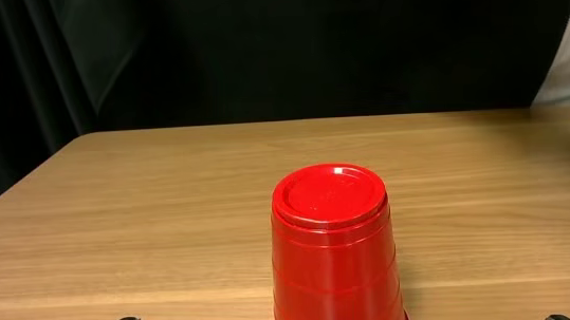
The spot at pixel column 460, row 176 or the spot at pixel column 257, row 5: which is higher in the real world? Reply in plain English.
The spot at pixel column 257, row 5 is higher.
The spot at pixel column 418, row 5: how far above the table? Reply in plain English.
It's 0.140m up.
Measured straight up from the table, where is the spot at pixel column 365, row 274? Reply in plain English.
It's 0.073m up.
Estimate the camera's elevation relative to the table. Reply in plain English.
The camera is at 0.229m.
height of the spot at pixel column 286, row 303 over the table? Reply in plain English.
It's 0.056m up.
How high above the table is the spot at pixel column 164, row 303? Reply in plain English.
Its height is 0.000m.
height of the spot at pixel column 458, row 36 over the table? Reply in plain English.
It's 0.094m up.
